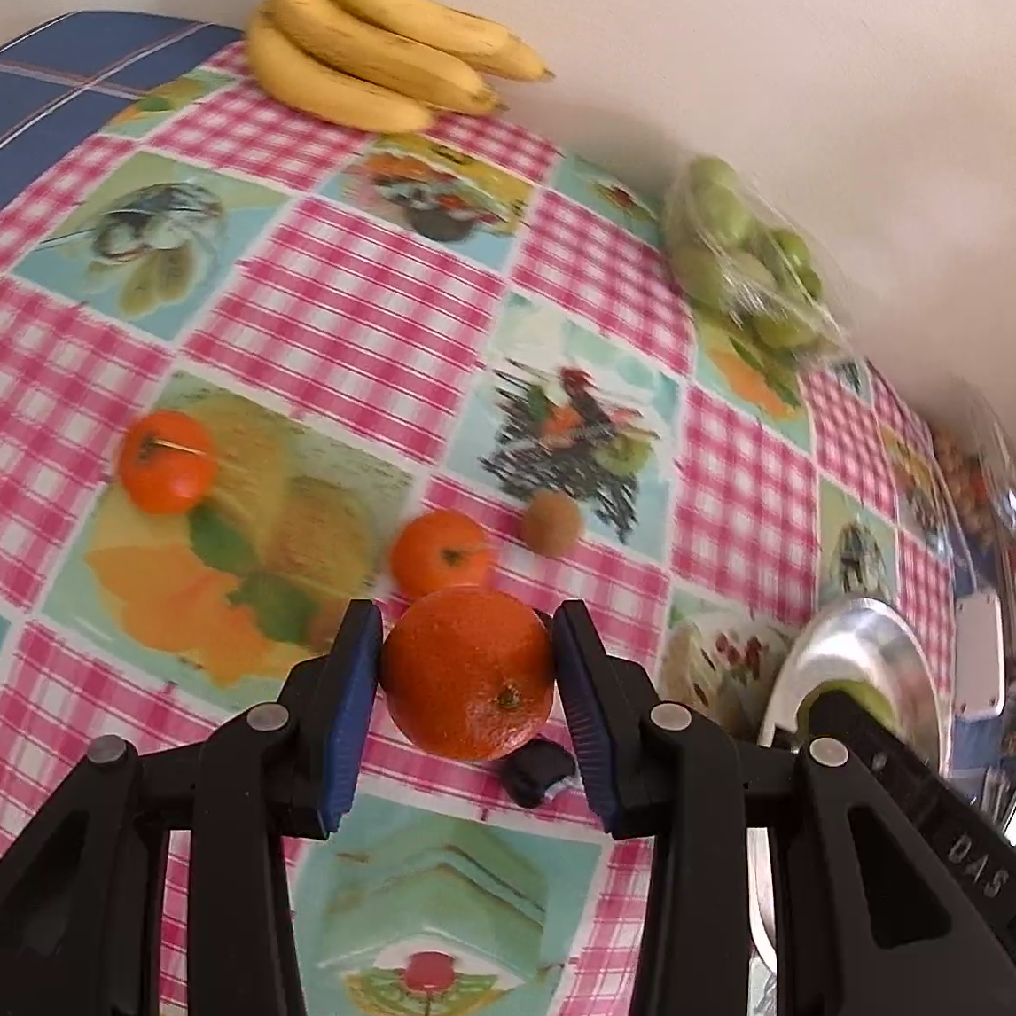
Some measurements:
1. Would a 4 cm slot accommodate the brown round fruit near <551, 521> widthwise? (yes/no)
yes
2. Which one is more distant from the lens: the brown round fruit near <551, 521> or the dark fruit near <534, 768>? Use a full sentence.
Between the brown round fruit near <551, 521> and the dark fruit near <534, 768>, the object deeper in the scene is the brown round fruit.
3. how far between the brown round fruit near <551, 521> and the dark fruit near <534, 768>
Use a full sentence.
The distance separating the brown round fruit near <551, 521> and the dark fruit near <534, 768> is roughly 0.096 m.
